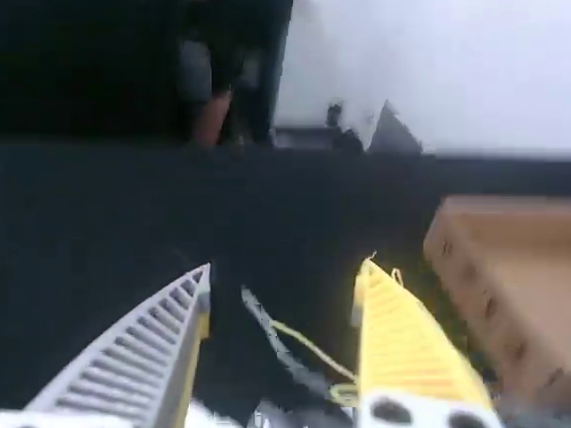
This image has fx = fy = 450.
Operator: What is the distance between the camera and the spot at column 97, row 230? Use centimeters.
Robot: 37.9 cm.
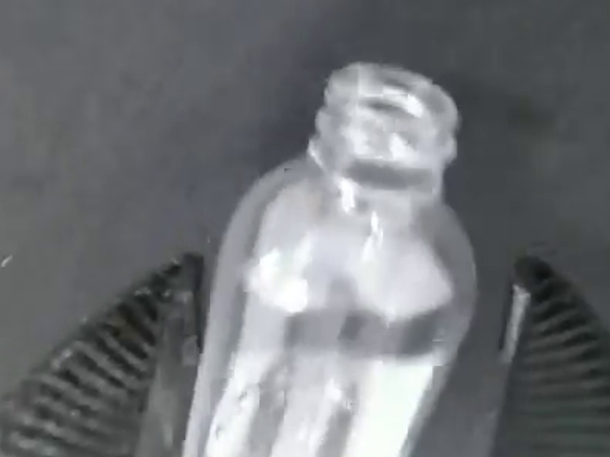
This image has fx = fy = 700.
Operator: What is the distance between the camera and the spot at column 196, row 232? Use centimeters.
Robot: 13.8 cm.
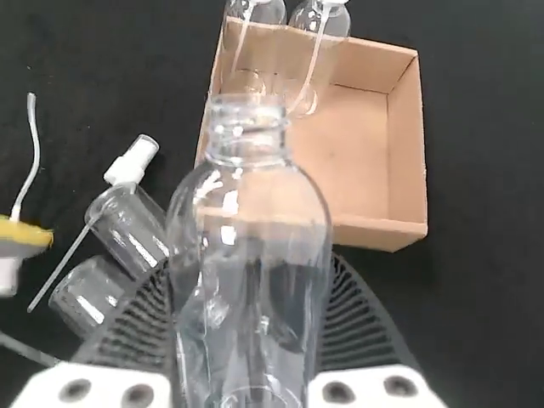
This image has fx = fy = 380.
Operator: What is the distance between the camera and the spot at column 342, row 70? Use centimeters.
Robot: 33.0 cm.
